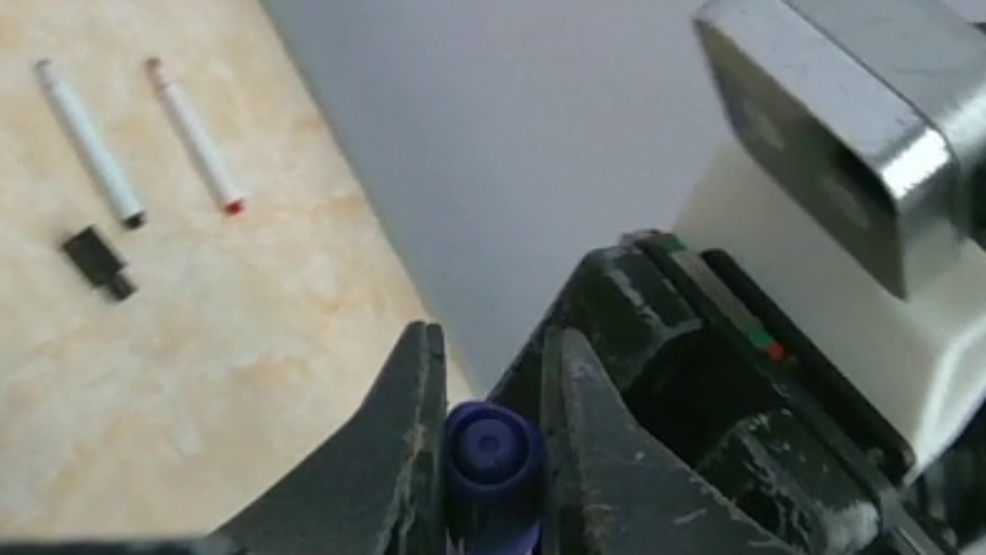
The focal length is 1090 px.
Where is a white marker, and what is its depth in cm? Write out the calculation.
Location: (109, 177)
Opposite edges: (39, 61), (139, 226)
Size in pixels = √((139 - 39)² + (226 - 61)²) = 193 px
Real size ≈ 8.6 cm
Distance = focal length × real size / size in pixels = 1090 × 8.6 / 193 = 48.6 cm
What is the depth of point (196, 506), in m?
0.439
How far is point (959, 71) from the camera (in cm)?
13.5
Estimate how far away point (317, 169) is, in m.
0.613
